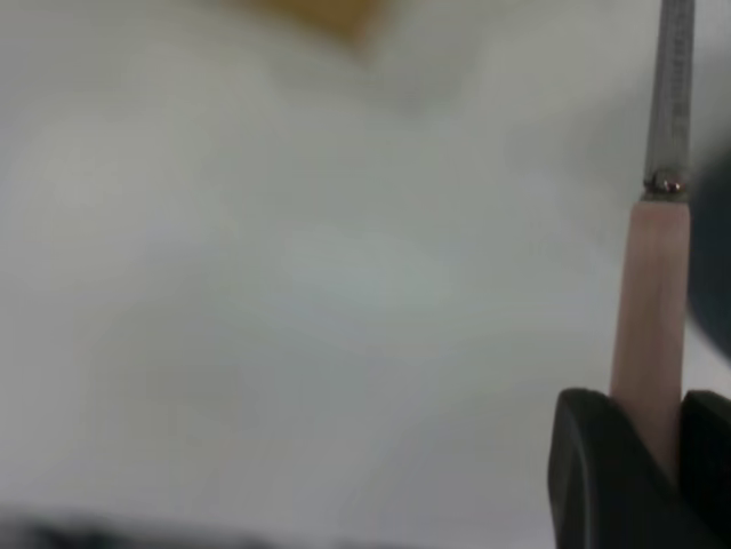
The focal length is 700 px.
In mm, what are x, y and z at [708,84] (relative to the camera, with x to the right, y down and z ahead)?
(121, -72, 256)

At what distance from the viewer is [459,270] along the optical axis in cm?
29.5

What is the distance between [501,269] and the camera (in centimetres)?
29.8

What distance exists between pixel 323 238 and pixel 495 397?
0.134 m

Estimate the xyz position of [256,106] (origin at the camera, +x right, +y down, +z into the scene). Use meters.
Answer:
(-0.039, -0.059, 0.236)

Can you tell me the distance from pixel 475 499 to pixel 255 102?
0.269 m

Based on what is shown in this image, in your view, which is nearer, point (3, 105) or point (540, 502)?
point (3, 105)

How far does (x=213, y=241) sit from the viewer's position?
0.267 m

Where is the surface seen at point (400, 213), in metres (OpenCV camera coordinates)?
(0.011, -0.027, 0.273)

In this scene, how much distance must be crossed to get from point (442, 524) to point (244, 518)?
0.116 metres

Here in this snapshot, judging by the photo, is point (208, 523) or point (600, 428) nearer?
point (600, 428)

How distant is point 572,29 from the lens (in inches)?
9.36

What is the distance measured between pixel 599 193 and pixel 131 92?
0.179 m

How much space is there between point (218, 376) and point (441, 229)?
11.9cm

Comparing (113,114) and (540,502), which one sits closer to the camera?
(113,114)

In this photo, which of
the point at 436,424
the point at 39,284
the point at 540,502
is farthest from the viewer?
the point at 540,502

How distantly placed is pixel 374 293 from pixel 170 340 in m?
0.087

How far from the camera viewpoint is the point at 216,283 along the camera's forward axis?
27.9 cm

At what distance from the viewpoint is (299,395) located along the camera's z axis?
0.328m

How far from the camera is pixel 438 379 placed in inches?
13.22

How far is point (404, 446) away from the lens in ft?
1.196

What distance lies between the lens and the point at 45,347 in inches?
11.21

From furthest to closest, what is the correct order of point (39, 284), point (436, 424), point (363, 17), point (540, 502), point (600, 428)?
point (540, 502) > point (436, 424) > point (39, 284) > point (363, 17) > point (600, 428)
